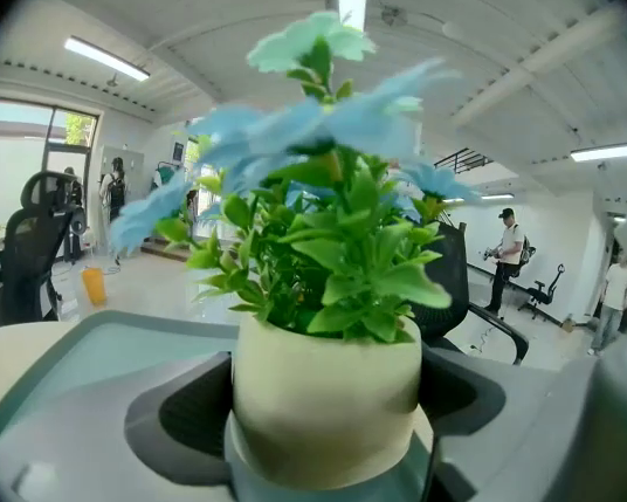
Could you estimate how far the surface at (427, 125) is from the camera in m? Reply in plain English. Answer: Around 2.10 meters.
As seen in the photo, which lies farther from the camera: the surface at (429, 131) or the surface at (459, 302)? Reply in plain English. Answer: The surface at (429, 131) is deeper.
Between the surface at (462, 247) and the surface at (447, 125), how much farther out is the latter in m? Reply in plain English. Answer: About 1.37 meters.
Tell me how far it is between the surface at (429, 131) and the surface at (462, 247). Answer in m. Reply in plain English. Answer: roughly 2.62 meters
